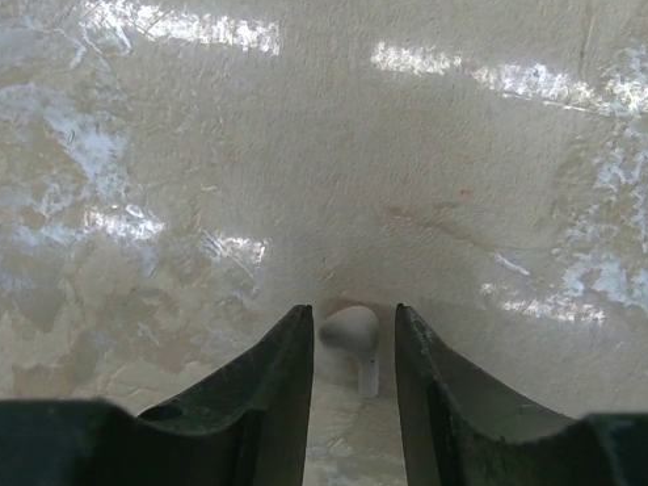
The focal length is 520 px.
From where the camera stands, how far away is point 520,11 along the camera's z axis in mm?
132

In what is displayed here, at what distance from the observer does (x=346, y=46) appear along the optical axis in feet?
0.467

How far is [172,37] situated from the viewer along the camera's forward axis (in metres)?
0.151

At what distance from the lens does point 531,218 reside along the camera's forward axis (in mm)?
143

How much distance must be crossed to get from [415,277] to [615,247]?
0.058 metres

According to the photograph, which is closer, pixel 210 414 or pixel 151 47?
pixel 210 414

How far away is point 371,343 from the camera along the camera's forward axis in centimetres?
15.7

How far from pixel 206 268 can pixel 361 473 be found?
8.6cm

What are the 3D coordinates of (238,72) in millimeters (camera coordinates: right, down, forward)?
(-24, -48, 149)

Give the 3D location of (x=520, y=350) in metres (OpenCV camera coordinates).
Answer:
(0.060, 0.033, 0.153)

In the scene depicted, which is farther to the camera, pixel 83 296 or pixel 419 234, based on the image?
pixel 83 296

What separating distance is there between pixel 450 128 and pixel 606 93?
42 millimetres

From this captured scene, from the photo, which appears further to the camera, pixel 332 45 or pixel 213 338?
pixel 213 338

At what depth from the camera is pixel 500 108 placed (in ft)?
0.454

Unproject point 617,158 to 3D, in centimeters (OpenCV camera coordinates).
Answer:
(8.0, -2.3, 13.5)

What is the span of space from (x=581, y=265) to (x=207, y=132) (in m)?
0.116

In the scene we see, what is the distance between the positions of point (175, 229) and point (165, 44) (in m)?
0.054

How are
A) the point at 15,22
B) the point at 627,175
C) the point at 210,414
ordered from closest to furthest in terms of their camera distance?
the point at 210,414 < the point at 627,175 < the point at 15,22

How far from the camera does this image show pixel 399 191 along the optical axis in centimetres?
14.9

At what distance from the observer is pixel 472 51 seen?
13.7 cm

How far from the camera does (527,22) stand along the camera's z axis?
13.2 cm

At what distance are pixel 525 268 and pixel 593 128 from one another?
43 mm

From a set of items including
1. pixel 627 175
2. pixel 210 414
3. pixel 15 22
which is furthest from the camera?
pixel 15 22
